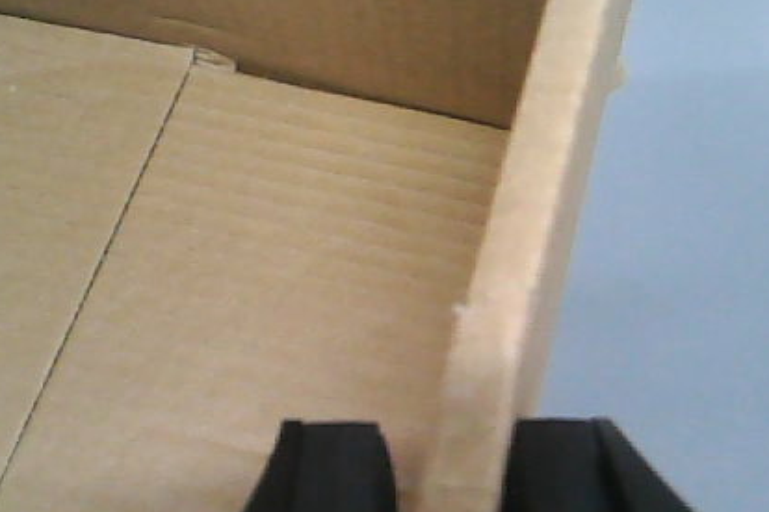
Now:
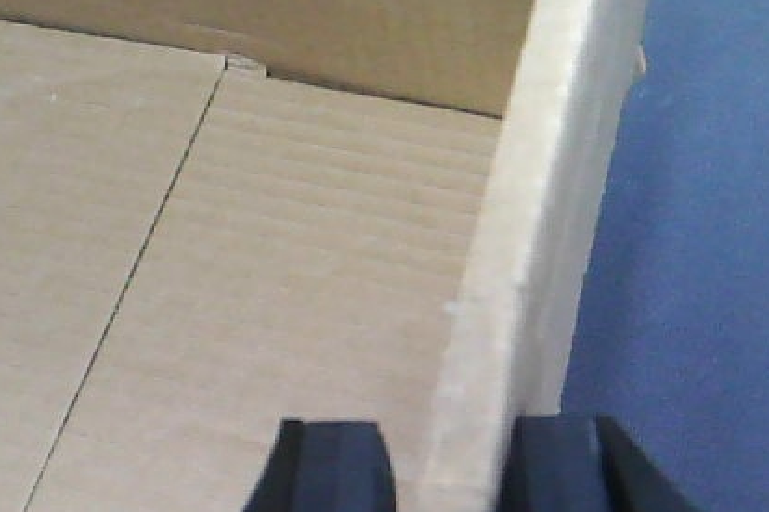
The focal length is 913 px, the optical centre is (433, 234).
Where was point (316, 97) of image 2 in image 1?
[280, 96]
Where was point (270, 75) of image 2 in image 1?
[239, 71]
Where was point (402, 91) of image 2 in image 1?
[371, 94]
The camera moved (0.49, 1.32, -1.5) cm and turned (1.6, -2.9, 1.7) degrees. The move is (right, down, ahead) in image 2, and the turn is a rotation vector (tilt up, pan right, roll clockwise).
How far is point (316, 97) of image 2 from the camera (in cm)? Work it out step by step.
Match in image 1: (280, 96)
Lens distortion: small
Without the rotation = (280, 96) rotated by (-1.6, 2.9, -1.7) degrees = (324, 127)
Shift in y = 127 − 97 = 30 px
Pixels from centre = 127 − 234 = -107 px
Depth = (focal length × move down − pixels from centre × move ahead) / shift = (913 × 1.32 − (-107) × (-1.5)) / 30 = (1205.16 − 160.5) / 30 = 1044.66 / 30 = 34.8 cm
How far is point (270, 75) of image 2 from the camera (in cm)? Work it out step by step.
Match in image 1: (239, 71)
Lens distortion: small
Without the rotation = (239, 71) rotated by (-1.6, 2.9, -1.7) degrees = (283, 104)
Shift in y = 104 − 75 = 29 px
Pixels from centre = 104 − 234 = -130 px
Depth = (focal length × move down − pixels from centre × move ahead) / shift = (913 × 1.32 − (-130) × (-1.5)) / 29 = (1205.16 − 195) / 29 = 1010.16 / 29 = 34.8 cm
